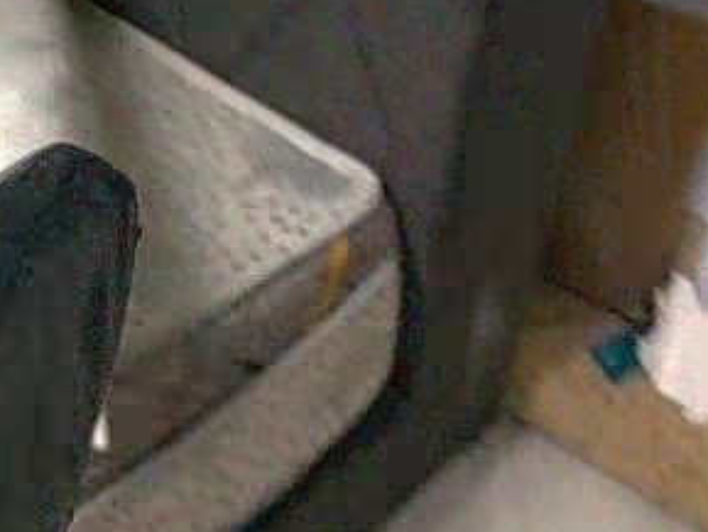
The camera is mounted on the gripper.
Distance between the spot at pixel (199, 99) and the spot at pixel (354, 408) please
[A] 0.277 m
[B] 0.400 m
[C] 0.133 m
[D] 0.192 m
[A] 0.277 m
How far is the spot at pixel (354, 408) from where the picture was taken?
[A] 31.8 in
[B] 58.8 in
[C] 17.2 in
[A] 31.8 in
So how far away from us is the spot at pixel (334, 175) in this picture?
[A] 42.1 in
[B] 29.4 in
[B] 29.4 in
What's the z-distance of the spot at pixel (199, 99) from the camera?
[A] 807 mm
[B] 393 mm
[A] 807 mm
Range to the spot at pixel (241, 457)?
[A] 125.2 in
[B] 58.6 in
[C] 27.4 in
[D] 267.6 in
[C] 27.4 in
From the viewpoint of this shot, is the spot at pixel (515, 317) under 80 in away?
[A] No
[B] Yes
[B] Yes
